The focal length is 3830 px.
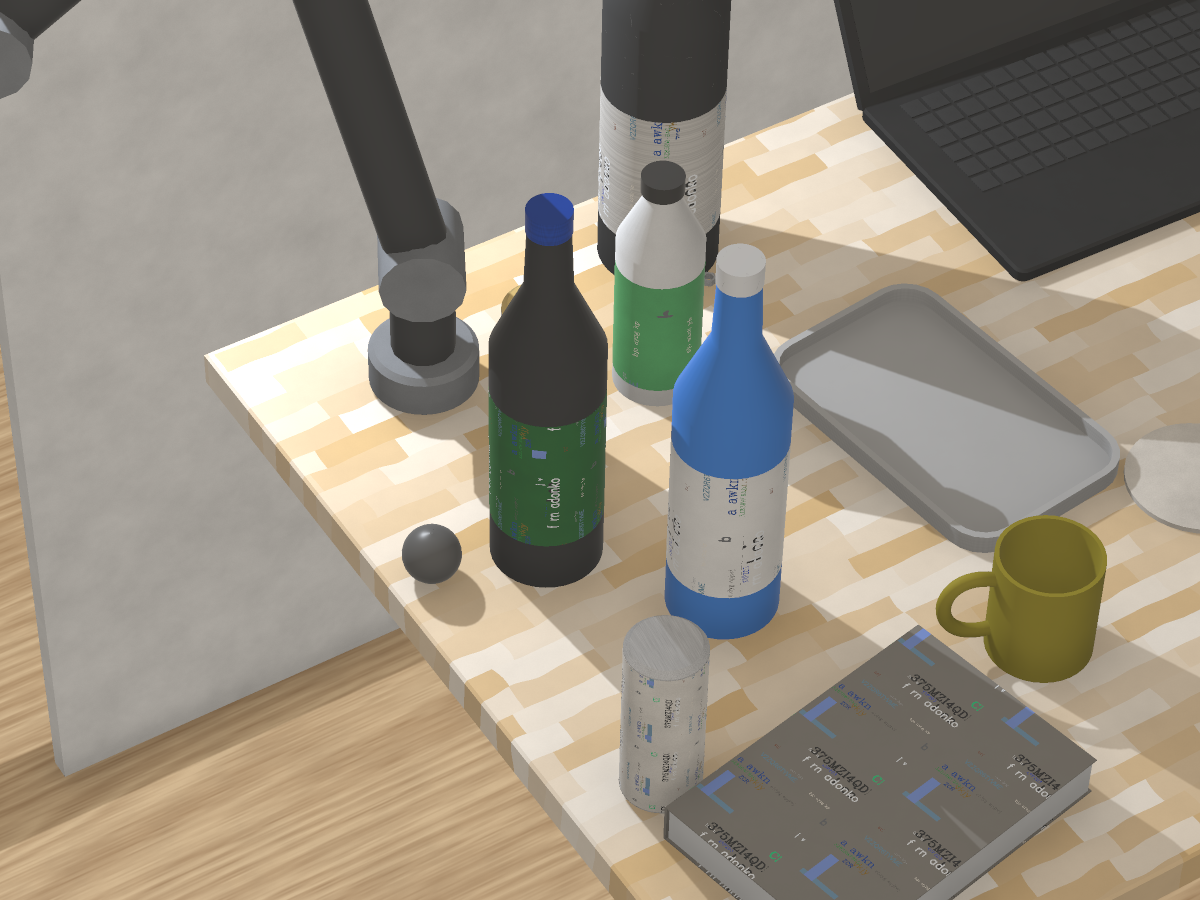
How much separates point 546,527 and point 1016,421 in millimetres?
365

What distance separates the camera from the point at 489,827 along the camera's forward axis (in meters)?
3.43

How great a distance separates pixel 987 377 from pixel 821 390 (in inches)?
4.64

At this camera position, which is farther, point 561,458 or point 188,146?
point 188,146

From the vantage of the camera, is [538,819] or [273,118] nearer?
[273,118]

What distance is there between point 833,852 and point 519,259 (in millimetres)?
603

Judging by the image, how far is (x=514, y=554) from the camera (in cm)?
252.3

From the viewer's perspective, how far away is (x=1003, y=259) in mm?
2757

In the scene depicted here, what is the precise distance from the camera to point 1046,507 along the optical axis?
2575 millimetres

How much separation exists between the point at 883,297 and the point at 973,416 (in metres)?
0.12

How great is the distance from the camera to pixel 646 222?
255.9 cm

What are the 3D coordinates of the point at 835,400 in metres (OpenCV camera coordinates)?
(0.164, -0.034, 2.661)

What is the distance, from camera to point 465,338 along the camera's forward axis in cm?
265.3

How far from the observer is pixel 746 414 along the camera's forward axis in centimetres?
236.9

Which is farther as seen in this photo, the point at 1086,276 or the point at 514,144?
the point at 514,144

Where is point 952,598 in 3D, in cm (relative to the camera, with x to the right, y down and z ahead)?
(22.6, 9.5, 245.6)

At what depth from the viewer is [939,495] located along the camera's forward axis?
102.28 inches
